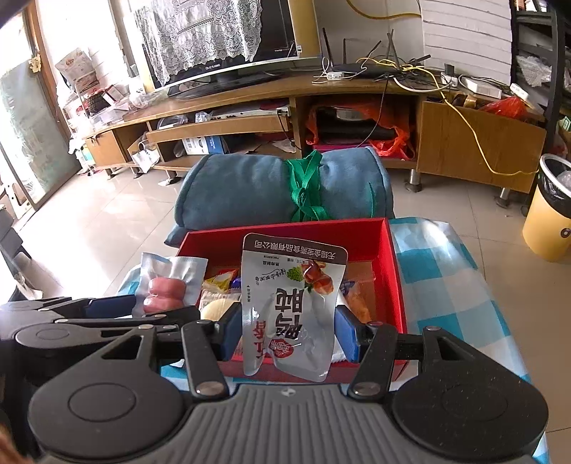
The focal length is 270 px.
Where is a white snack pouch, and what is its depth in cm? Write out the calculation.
Location: (290, 277)
Endpoints: (280, 369), (296, 239)
Apparent size = sqrt((296 - 280)^2 + (369 - 239)^2) = 131 px
Real size: about 7.4 cm
Depth = focal length * real size / apparent size = 270 * 7.4 / 131 = 15.3 cm
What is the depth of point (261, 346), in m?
0.136
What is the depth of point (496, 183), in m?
0.636
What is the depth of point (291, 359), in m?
0.135
